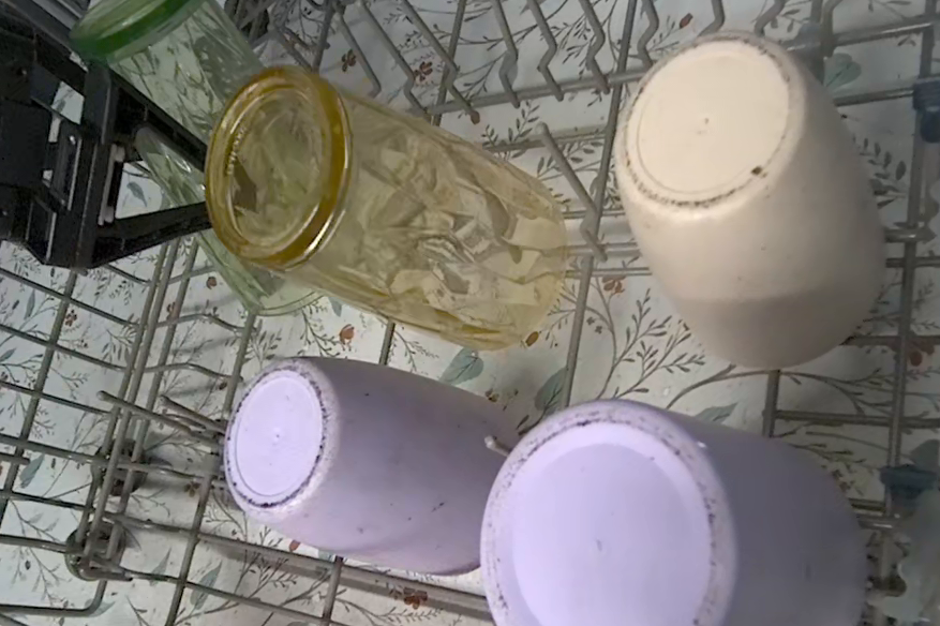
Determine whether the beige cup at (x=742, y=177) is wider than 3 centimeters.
Yes
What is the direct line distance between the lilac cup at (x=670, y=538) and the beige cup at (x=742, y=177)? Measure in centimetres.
They're about 9.4 centimeters apart.
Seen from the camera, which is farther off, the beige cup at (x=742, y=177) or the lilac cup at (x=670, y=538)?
The beige cup sits farther back.
